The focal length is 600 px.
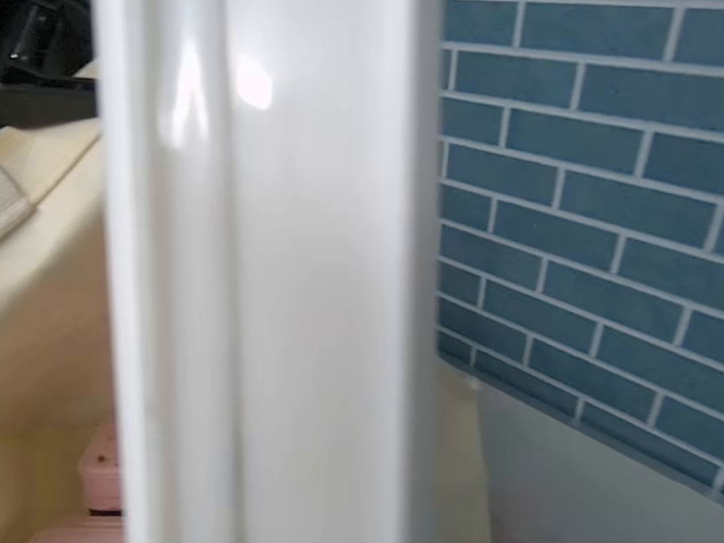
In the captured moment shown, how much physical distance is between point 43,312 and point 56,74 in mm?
93

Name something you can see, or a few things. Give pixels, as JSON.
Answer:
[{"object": "white pencil case", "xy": [266, 324]}]

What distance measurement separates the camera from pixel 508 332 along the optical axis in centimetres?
65.1

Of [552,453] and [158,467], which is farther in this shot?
[552,453]

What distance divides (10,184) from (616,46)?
0.455 m

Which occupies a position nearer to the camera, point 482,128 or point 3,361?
point 3,361

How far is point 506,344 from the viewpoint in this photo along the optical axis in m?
0.657

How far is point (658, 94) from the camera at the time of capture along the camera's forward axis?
502mm

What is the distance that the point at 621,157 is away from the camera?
1.742ft

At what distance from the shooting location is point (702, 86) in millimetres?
483

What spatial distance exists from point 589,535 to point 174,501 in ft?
1.674

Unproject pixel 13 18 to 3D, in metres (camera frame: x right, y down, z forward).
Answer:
(-0.145, -0.098, 0.235)

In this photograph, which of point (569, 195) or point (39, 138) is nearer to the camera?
point (39, 138)

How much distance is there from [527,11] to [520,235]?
18.4cm

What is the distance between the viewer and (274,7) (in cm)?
4.9

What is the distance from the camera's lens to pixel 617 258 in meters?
0.558

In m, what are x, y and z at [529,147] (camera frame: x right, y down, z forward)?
(0.144, -0.102, 0.579)

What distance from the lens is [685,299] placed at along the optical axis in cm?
53.2
